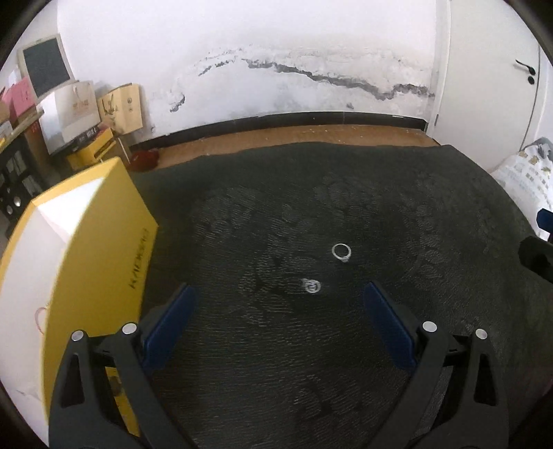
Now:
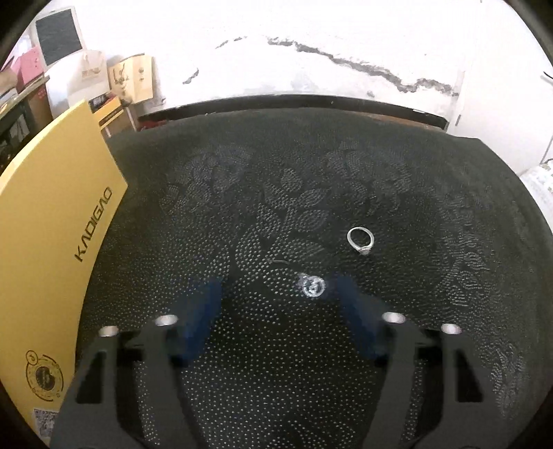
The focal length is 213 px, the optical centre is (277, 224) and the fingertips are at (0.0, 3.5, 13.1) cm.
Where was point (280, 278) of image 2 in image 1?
[290, 283]
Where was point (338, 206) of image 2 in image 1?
[324, 230]
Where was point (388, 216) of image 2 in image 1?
[362, 232]
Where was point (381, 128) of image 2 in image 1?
[357, 158]
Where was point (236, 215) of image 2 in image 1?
[253, 243]
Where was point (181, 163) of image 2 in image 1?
[200, 205]
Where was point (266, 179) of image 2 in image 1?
[270, 215]
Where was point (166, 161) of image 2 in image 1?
[186, 203]
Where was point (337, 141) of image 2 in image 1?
[321, 176]
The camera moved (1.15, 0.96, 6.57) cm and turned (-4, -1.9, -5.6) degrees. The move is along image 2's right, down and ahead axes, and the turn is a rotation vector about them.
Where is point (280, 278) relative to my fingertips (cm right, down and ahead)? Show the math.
In image 1: (290, 283)
Lens distortion: small
Corrected for the turn = (290, 283) rotated by (4, 1.9, 5.6) degrees = (292, 269)
Disparity in x = 292 − 280 = 12 px
Pixels from centre = 292 − 277 = 15 px
Depth = (focal length × move right − pixels from centre × move ahead) ÷ disparity = (213 × 1.15 − 15 × 6.57) ÷ 12 = (244.95 − 98.55) ÷ 12 = 146.4 ÷ 12 = 12.2 cm
Right of the camera = (x − centre x) × depth ÷ focal length = (280 − 277) × 12.2 ÷ 213 = 0.2 cm
Down from the camera = (y − centre y) × depth ÷ focal length = (278 − 224) × 12.2 ÷ 213 = 3.1 cm
Offset = (right, down, depth) − fingertips = (0.2, 3.1, 12.2) − (0.0, 3.5, 13.1) = (0.2, -0.4, -0.9) cm
Between the fingers? yes
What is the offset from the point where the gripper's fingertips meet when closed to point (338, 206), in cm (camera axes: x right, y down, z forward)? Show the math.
In image 1: (324, 230)
Lens distortion: small
Corrected for the turn = (324, 230) rotated by (4, 1.9, 5.6) degrees = (331, 220)
Disparity in y = 220 − 206 = 14 px
Pixels from centre = 220 − 224 = -4 px
Depth = (focal length × move down − pixels from centre × move ahead) ÷ disparity = (213 × 0.96 − (-4) × 6.57) ÷ 14 = (204.48 − (-26.28)) ÷ 14 = 230.76 ÷ 14 = 16.5 cm
Right of the camera = (x − centre x) × depth ÷ focal length = (338 − 277) × 16.5 ÷ 213 = 4.7 cm
Down from the camera = (y − centre y) × depth ÷ focal length = (206 − 224) × 16.5 ÷ 213 = -1.4 cm
Offset = (right, down, depth) − fingertips = (4.7, -1.4, 16.5) − (0.0, 3.5, 13.1) = (4.7, -4.9, 3.4) cm
Between the fingers? no
